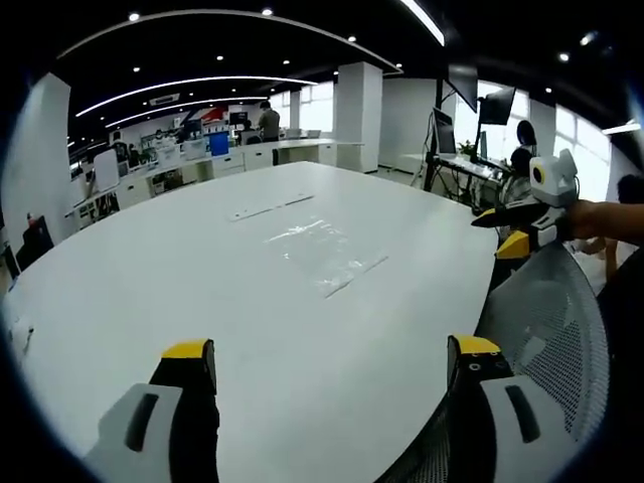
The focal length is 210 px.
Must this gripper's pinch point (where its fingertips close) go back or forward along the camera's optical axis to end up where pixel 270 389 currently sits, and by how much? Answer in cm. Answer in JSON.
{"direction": "forward", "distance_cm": 6.0}

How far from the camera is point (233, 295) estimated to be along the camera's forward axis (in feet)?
1.009

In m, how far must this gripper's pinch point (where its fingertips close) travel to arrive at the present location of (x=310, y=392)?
0.126

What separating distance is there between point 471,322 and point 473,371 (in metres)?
0.265

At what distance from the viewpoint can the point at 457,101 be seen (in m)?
3.014

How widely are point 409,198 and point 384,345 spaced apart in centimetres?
63.4

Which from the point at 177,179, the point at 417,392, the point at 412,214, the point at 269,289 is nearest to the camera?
the point at 417,392

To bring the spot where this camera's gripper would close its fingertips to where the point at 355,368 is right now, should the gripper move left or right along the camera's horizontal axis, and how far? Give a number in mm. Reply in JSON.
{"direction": "right", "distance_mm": 34}

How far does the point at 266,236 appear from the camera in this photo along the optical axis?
0.470 meters

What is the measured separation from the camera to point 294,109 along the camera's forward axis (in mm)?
5558

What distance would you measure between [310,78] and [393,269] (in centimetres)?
620.7

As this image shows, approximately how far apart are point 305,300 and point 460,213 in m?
0.651

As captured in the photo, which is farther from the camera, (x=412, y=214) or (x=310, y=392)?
(x=412, y=214)

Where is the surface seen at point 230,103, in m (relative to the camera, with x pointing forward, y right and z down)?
(5.175, -3.074, -4.416)

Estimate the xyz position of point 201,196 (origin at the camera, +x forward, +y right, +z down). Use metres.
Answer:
(0.737, -0.508, -0.185)

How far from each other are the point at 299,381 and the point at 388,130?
527.4cm

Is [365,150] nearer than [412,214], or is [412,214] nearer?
[412,214]

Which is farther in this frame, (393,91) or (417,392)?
(393,91)

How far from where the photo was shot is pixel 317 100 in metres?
4.979

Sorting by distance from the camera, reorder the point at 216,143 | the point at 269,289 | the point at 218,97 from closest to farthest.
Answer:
the point at 269,289
the point at 216,143
the point at 218,97

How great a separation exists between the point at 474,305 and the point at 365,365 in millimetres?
222

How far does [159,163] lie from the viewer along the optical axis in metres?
1.540

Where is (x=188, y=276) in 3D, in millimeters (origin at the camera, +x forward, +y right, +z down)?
(334, -261, 63)

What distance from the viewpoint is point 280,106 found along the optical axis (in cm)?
579.5

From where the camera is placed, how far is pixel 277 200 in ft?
2.220

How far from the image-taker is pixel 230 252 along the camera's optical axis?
0.411 m

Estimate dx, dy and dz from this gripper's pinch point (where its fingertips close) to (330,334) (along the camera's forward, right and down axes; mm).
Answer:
(133, 6, 68)
